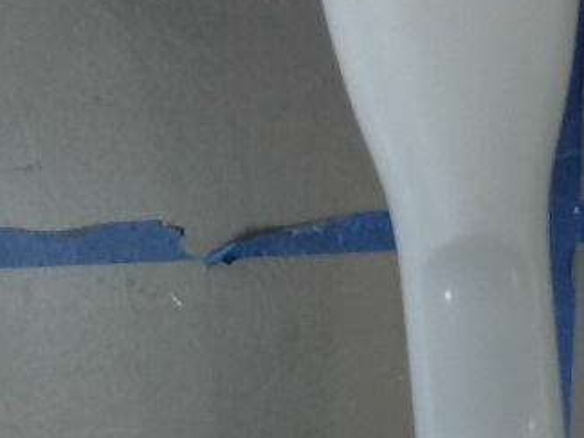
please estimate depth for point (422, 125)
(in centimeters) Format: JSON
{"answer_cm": 12.0}
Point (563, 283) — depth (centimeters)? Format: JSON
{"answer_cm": 18.6}
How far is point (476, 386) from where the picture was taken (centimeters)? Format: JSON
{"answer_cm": 12.3}
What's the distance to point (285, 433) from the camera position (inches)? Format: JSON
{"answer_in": 8.2}
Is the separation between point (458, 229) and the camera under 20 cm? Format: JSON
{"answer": true}
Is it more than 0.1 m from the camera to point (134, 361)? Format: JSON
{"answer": true}
